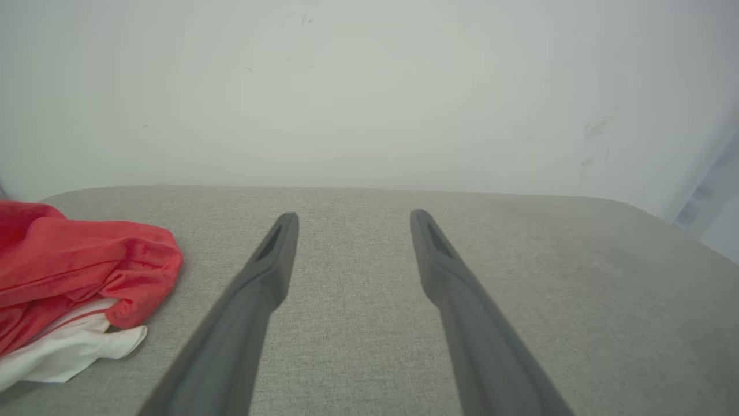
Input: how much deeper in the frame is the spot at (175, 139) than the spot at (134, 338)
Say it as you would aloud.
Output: fifteen inches
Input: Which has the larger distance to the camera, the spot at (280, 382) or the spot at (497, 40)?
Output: the spot at (497, 40)
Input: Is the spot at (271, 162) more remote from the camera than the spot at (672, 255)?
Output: yes
